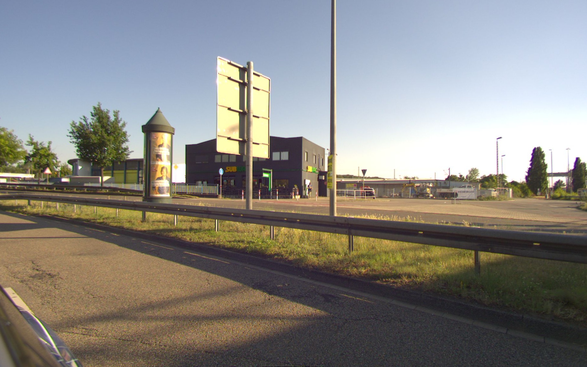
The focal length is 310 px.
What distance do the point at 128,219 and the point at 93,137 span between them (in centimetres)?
2802

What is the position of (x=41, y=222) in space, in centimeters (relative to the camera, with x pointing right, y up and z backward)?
(-994, -154, -1222)

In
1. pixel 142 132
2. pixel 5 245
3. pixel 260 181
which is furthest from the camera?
pixel 260 181

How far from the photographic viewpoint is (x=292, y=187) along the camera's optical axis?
123 feet

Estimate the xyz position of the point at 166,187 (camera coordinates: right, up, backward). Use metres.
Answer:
(-6.75, -0.25, -16.78)

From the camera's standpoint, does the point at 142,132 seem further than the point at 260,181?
No

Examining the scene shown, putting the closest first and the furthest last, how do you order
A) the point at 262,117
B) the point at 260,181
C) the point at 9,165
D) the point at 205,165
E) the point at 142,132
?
the point at 262,117 < the point at 142,132 < the point at 9,165 < the point at 205,165 < the point at 260,181

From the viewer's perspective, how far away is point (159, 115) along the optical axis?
17.0 metres

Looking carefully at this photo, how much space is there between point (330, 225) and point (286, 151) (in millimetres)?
32781

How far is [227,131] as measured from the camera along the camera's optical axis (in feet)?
33.2

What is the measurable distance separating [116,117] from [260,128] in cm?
3089

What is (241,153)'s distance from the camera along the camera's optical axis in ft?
34.8

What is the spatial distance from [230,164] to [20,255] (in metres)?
34.7

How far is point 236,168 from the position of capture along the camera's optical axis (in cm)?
4059

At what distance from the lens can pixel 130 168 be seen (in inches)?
2126

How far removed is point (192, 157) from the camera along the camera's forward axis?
143ft

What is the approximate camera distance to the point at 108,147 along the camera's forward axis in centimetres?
3425

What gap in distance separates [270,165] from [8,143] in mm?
25252

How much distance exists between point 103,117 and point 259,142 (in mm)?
30803

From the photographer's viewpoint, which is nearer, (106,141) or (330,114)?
(330,114)

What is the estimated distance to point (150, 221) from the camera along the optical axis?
11054 mm

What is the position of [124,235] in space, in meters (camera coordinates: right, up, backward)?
(-4.79, -1.49, -8.91)

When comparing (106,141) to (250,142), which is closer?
(250,142)
